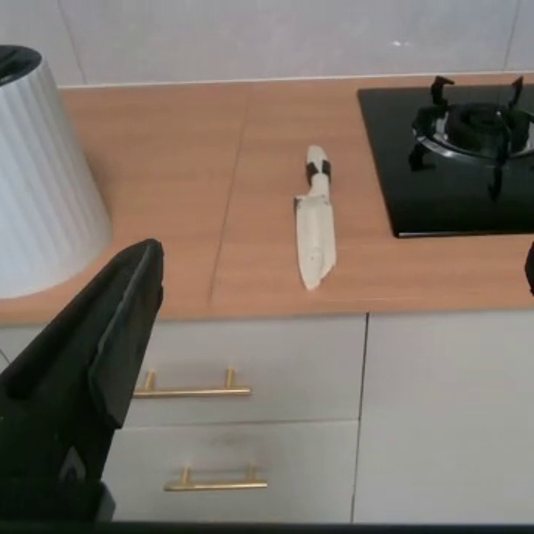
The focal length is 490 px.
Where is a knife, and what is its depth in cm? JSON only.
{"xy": [313, 235], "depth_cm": 52.6}
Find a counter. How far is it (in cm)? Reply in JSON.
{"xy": [184, 187], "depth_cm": 63.0}
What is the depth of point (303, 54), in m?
0.887
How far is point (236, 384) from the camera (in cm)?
58.5
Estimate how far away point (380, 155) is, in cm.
67.5
